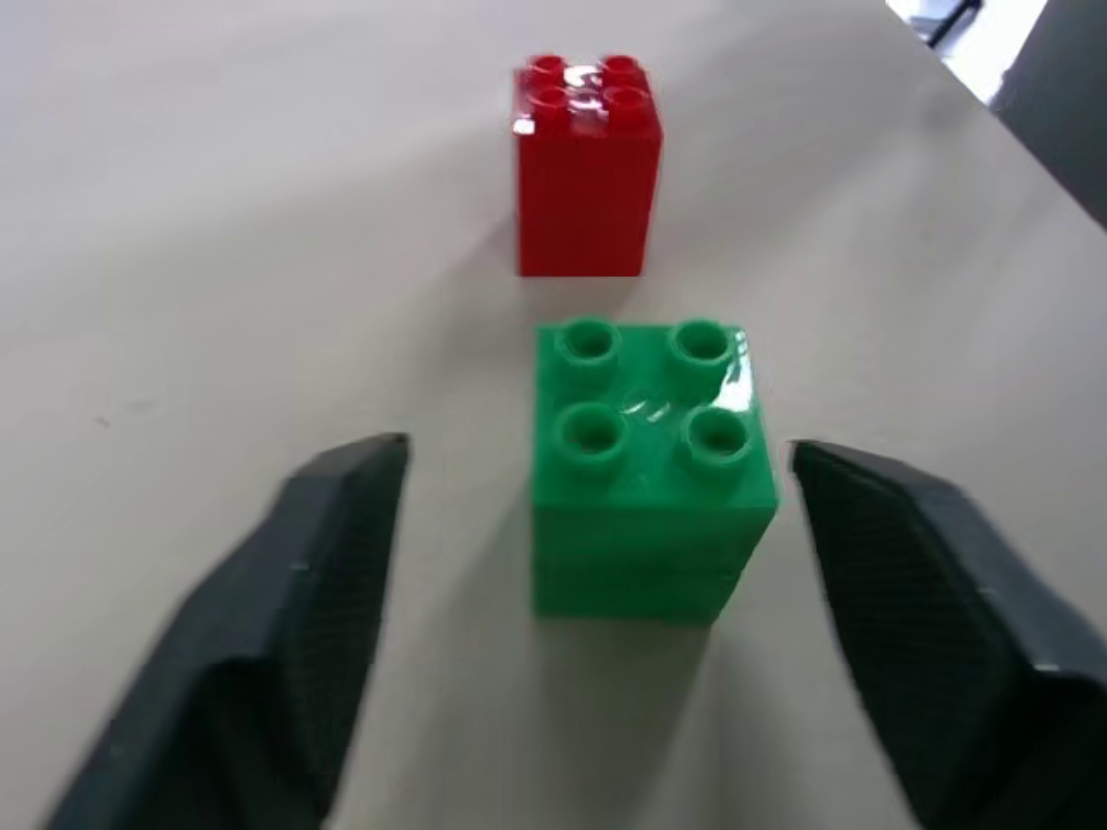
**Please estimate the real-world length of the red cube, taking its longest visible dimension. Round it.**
5 cm.

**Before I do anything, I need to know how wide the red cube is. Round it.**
3 cm.

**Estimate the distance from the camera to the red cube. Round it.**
15 cm.

